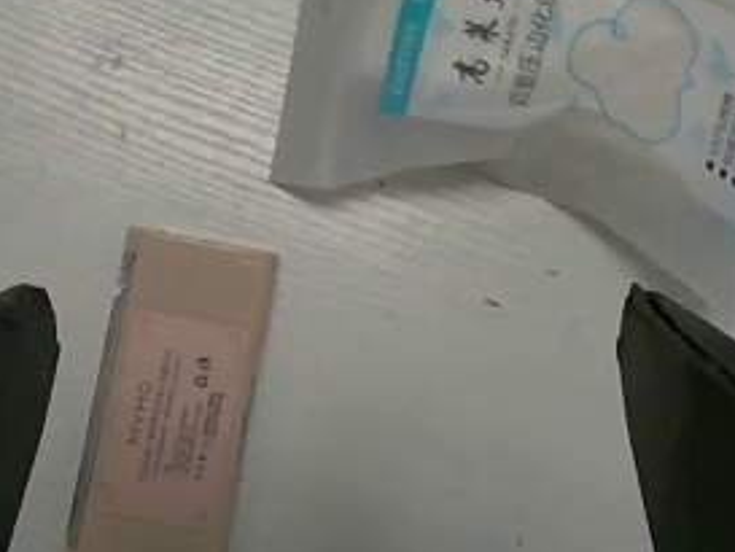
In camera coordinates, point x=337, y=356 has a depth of 33 cm.
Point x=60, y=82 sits 33 cm from the camera.
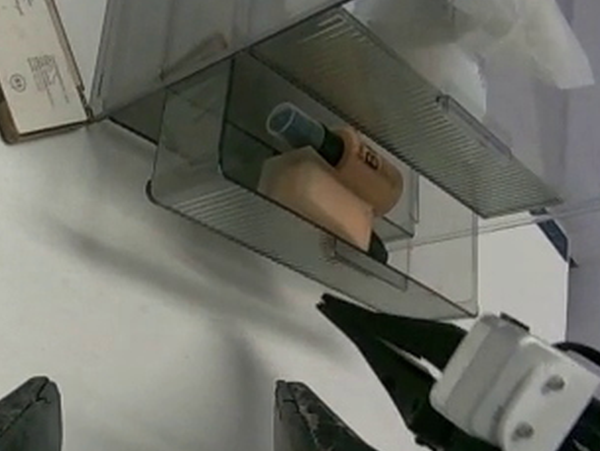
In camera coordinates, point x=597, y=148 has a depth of 49 cm.
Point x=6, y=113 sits 36 cm from the camera.
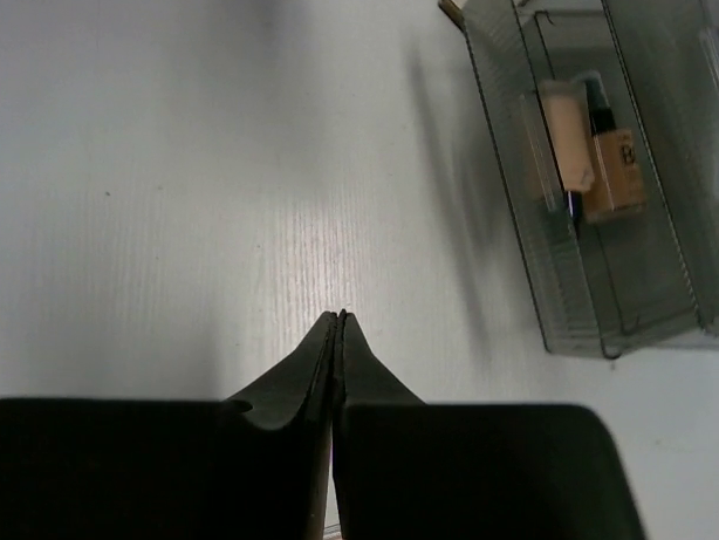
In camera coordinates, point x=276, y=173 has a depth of 31 cm.
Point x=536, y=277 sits 29 cm from the camera.
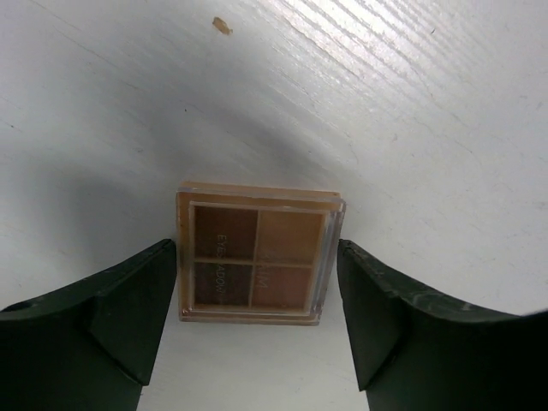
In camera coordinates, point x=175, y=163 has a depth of 13 cm.
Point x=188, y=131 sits 13 cm from the camera.
